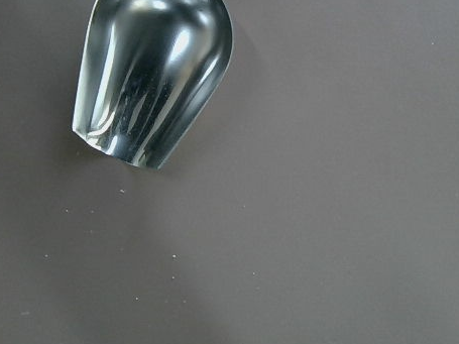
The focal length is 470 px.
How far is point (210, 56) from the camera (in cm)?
31.4
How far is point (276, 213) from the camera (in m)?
0.349
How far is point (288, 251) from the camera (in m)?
0.350
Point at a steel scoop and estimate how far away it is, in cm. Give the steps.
Location: (152, 74)
Opposite edges: (95, 1), (230, 22)
Span in the image = √((230 - 95)² + (22 - 1)²) = 137 px
True span ≈ 8.9 cm
Distance from the camera = focal length · true span / span in the image = 470 · 8.9 / 137 = 30.5 cm
